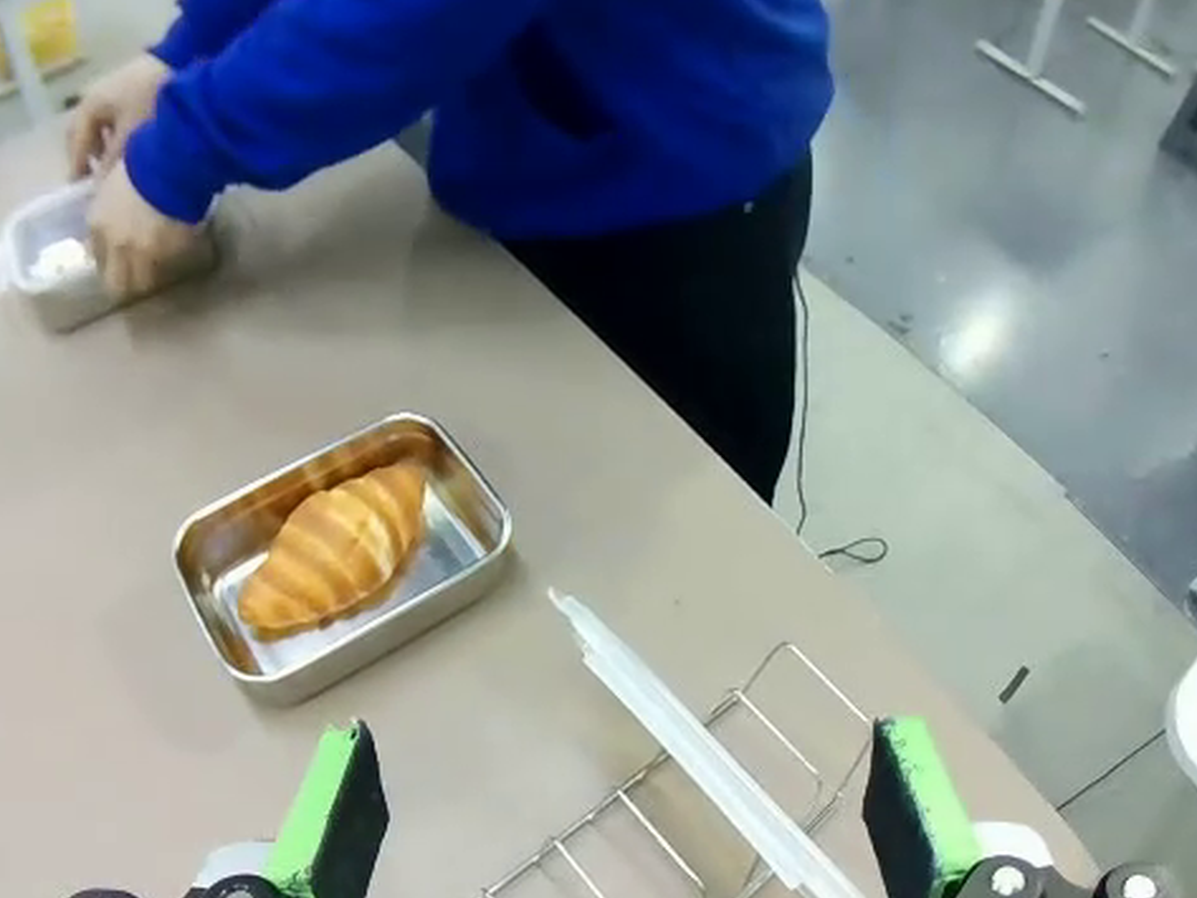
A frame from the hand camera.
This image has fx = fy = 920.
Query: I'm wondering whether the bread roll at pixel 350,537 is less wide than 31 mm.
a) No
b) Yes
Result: a
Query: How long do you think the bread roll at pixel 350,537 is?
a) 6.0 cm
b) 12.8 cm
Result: b
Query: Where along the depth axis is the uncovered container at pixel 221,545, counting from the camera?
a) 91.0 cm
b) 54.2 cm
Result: b
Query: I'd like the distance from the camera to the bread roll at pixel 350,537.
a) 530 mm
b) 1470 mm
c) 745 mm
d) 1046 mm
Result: a
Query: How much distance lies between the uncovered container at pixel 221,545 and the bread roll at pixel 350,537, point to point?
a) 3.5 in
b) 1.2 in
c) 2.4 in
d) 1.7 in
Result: a
